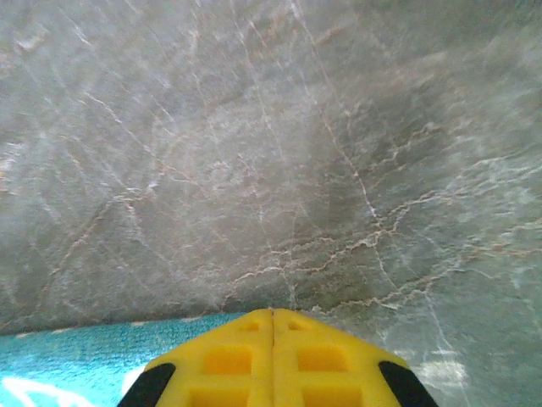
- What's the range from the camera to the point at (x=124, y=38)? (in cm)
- 10.6 cm.
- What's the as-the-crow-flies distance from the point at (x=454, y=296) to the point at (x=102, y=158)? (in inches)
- Around 4.7 in.
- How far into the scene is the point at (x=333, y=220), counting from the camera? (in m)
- It's roughly 0.096 m from the lens.
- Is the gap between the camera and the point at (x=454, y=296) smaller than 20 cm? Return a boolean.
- true
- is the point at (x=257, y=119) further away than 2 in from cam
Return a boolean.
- true
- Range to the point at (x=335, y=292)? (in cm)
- Approximately 9.9 cm.
